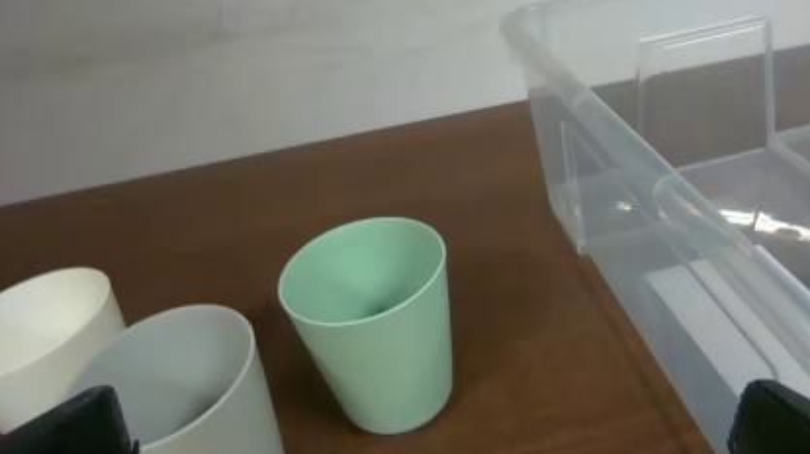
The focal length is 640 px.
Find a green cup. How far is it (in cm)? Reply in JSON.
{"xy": [364, 292], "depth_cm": 33.8}
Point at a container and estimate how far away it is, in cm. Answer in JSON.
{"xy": [799, 96], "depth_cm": 45.1}
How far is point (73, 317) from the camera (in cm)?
33.8
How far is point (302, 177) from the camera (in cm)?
57.5
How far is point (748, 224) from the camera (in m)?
0.39
